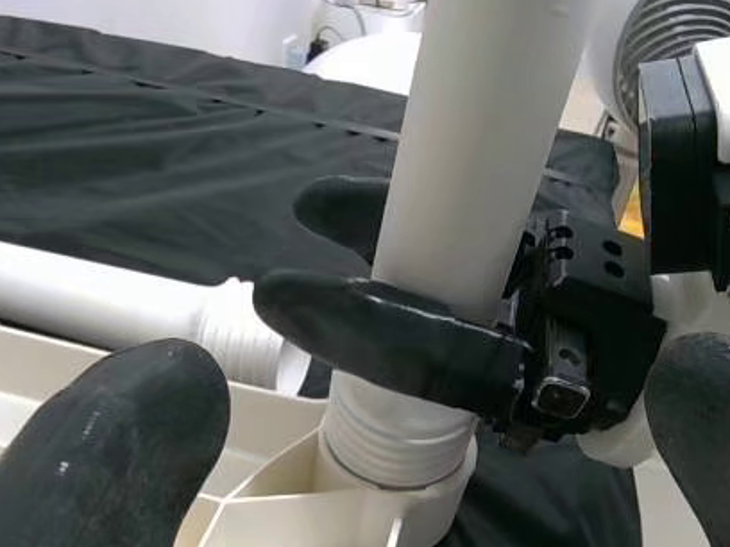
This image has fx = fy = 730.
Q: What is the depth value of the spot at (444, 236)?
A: The z-distance from the camera to the spot at (444, 236) is 194 mm.
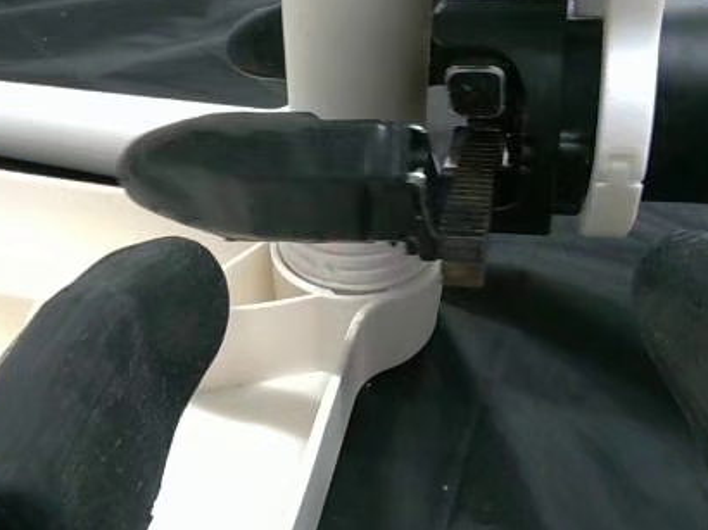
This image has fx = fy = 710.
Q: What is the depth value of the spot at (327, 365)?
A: The z-distance from the camera to the spot at (327, 365) is 205 mm.
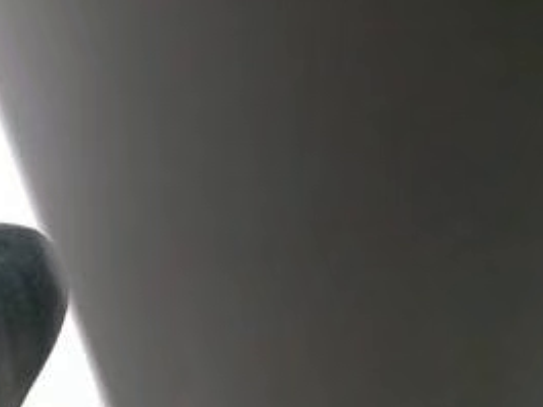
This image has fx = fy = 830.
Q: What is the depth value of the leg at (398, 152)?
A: The z-distance from the camera to the leg at (398, 152) is 46 mm.
